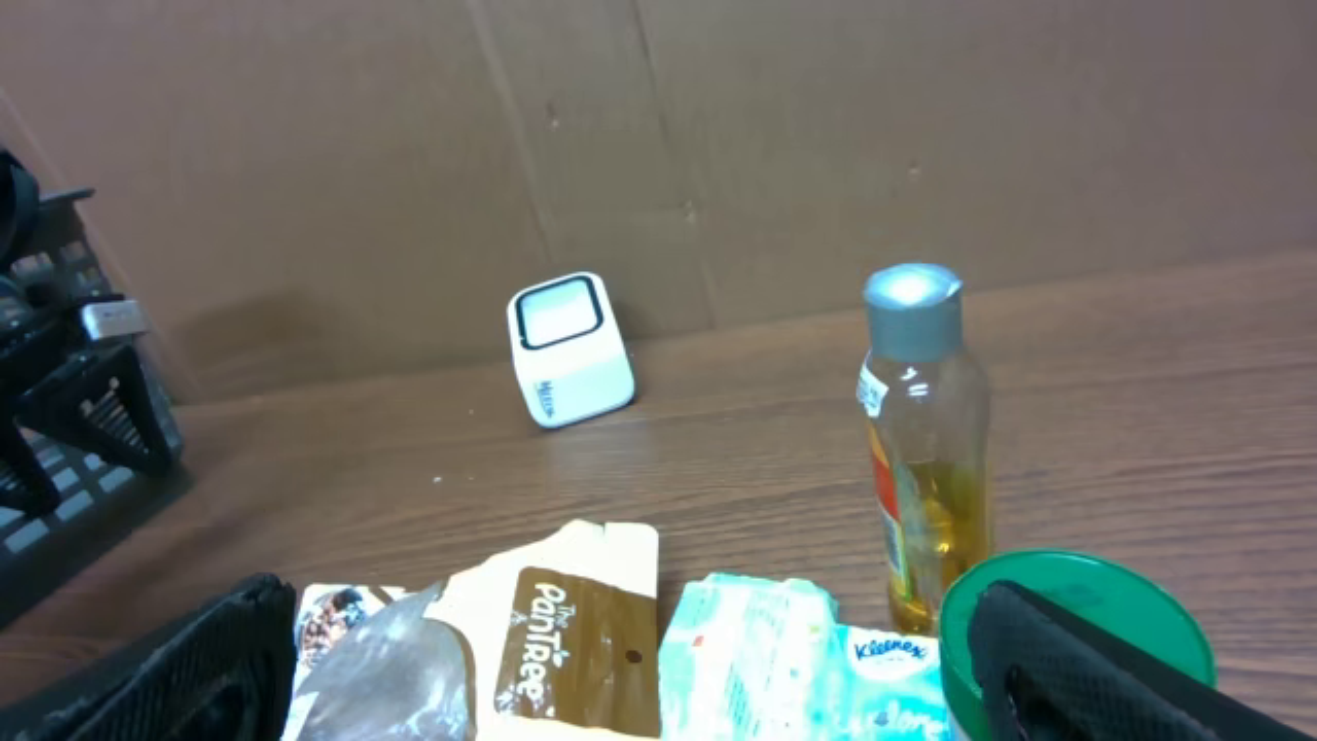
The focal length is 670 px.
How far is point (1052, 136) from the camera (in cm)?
50.1
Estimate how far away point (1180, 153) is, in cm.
48.5
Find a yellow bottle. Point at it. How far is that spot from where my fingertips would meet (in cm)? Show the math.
Where the fingertips would meet: pixel (650, 612), depth ≈ 9.5 cm
Yellow bottle: pixel (920, 392), depth ≈ 22.9 cm
Ahead = object depth - fingertip depth = 22.9 - 9.5 = 13.4 cm
Right of the fingertips ≈ 9.2 cm
Down from the fingertips ≈ -2.6 cm
Straight-line distance = sqrt(ahead^2 + right^2 + down^2) = sqrt(13.4^2 + 9.2^2 + (-2.6)^2) = 16.5 cm
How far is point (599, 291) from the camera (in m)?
0.584
